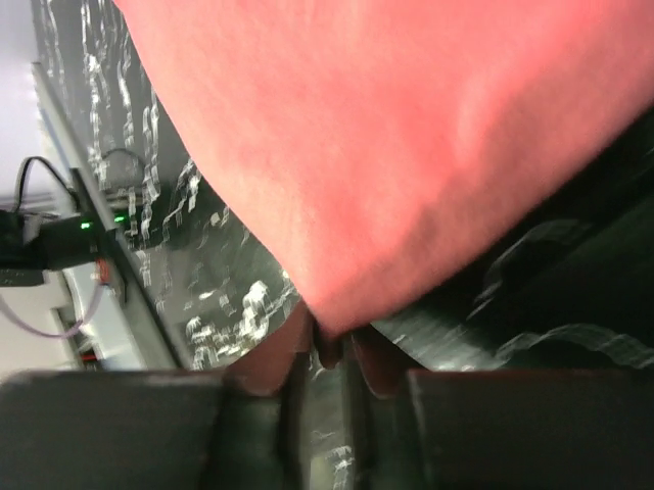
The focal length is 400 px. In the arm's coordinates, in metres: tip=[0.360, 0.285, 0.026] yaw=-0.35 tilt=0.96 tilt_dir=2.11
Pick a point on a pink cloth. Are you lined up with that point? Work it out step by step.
Pink cloth: pixel (378, 135)
Spot straight below the gripper: (359, 288)
Error right in the image ≈ 0.023 m
Error up in the image ≈ 0.060 m
Image right, in the arm's axes = (cos(yaw), sin(yaw)) = (cos(-0.35), sin(-0.35)) = (0.939, -0.343)
Image up, in the arm's axes = (-sin(yaw), cos(yaw)) = (0.343, 0.939)
Move = error right × image right + error up × image up = 0.023 × (0.939, -0.343) + 0.060 × (0.343, 0.939) = (0.042, 0.048) m
Target = tip + move = (0.360, 0.285) + (0.042, 0.048) = (0.402, 0.333) m
Length of the move = √(0.042² + 0.048²) = 0.064 m
Lined up (within 0.02 m)? 0.064 ≥ 0.02, so no
